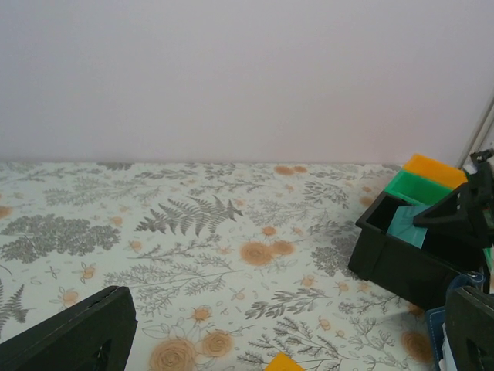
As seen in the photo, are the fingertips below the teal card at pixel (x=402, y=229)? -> Yes.
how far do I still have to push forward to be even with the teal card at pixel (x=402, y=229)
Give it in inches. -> About 11.6 in along the axis.
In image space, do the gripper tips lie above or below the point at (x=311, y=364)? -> The gripper tips appear above the point at (x=311, y=364) in the photo.
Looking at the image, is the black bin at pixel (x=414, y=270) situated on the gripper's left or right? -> I'd say right.
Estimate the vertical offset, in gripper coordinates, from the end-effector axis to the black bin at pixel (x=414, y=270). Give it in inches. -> For the arm to point straight at the black bin at pixel (x=414, y=270), its up/down shift in the end effector's frame is 7.5 in down.
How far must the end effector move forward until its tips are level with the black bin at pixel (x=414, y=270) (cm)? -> The black bin at pixel (x=414, y=270) is 25.0 cm ahead.
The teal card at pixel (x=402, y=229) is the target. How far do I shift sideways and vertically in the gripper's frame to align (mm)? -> Aligning the claw with the teal card at pixel (x=402, y=229) in the gripper's own frame takes 146 mm to the right and 162 mm down.
